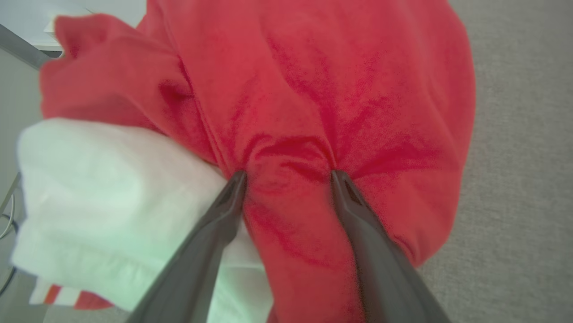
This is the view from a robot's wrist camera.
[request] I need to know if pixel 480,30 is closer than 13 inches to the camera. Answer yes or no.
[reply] Yes.
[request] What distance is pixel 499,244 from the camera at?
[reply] The depth is 3.8 inches.
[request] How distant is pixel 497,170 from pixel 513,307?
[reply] Close to 2.5 inches.
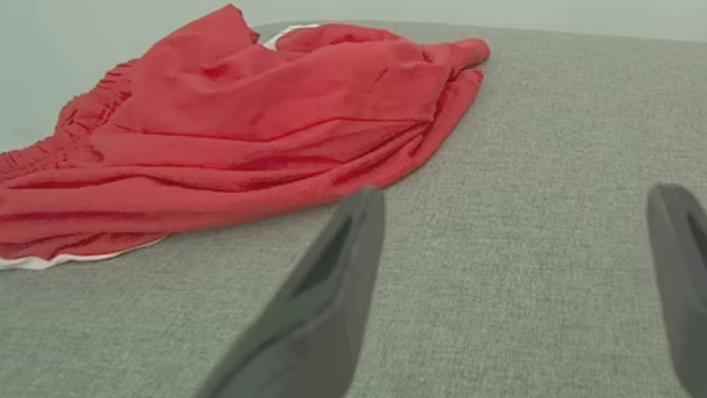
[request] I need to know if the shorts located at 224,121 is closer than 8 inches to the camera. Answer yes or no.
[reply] No.
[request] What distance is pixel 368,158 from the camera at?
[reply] The depth is 11.5 inches.
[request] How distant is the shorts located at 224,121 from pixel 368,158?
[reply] Close to 2.4 inches.
